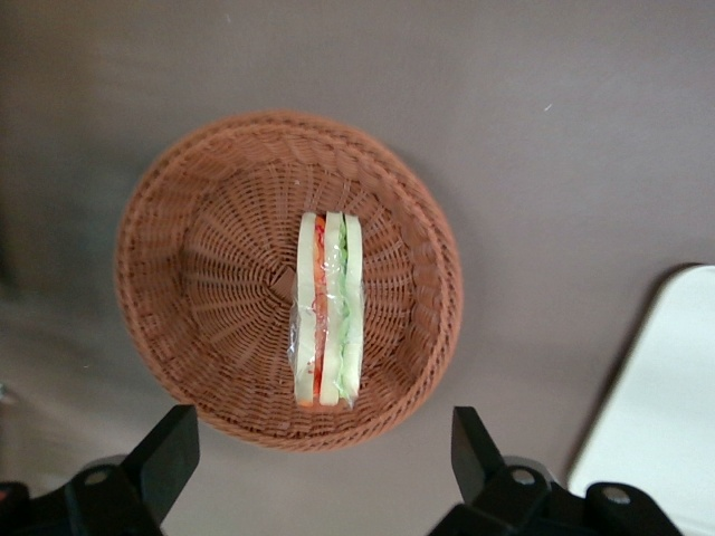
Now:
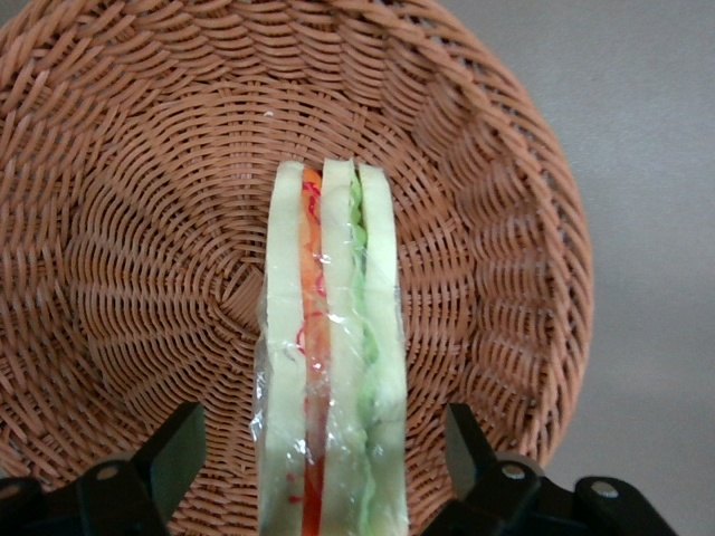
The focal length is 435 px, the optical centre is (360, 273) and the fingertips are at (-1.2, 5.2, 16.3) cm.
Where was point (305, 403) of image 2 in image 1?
[315, 334]
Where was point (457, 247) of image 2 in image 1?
[402, 256]
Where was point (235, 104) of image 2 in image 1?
[278, 177]
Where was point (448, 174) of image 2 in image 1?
[395, 217]
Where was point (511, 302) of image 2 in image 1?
[429, 287]
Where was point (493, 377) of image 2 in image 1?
[420, 330]
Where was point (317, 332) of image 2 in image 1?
[321, 302]
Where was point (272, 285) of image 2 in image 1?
[300, 279]
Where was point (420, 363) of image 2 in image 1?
[382, 321]
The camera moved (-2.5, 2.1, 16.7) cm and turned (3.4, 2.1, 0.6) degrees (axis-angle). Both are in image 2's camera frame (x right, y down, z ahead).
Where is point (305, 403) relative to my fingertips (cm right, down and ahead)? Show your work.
Same point in image 1: (315, 334)
Lens distortion: small
With the camera's turn undone = (315, 334) rotated by (-3.4, -2.1, -0.6) degrees = (299, 361)
Parallax in y = 361 - 403 = -42 px
Pixels from centre = 361 - 273 = 88 px
Depth = (focal length * move down - pixels from centre * move ahead) / parallax = (435 * 2.1 - 88 * 16.7) / (-42) = (913.5 - 1469.6) / (-42) = -556.1 / (-42) = 13.2 cm
Right of the camera = (x - centre x) * depth / focal length = (305 - 360) * 13.2 / 435 = -1.7 cm
Down from the camera = (y - centre y) * depth / focal length = (403 - 273) * 13.2 / 435 = 3.9 cm
From the fingertips = (right, down, depth) - fingertips = (-1.7, 3.9, 13.2) - (-1.2, 5.2, 16.3) = (-0.5, -1.3, -3.1) cm
Between the fingers? maybe
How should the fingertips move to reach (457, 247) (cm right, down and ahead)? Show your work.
Same point in image 1: (402, 256)
Lens distortion: small
With the camera's turn undone = (402, 256) rotated by (-3.4, -2.1, -0.6) degrees = (386, 281)
Parallax in x = 386 - 457 = -71 px
Pixels from centre = 386 - 360 = 26 px
Depth = (focal length * move right - pixels from centre * move ahead) / parallax = (435 * (-2.5) - 26 * 16.7) / (-71) = (-1087.5 - 434.2) / (-71) = -1521.7 / (-71) = 21.4 cm
Right of the camera = (x - centre x) * depth / focal length = (457 - 360) * 21.4 / 435 = 4.8 cm
Down from the camera = (y - centre y) * depth / focal length = (247 - 273) * 21.4 / 435 = -1.3 cm
From the fingertips = (right, down, depth) - fingertips = (4.8, -1.3, 21.4) - (-1.2, 5.2, 16.3) = (6.0, -6.5, 5.1) cm
Between the fingers? no
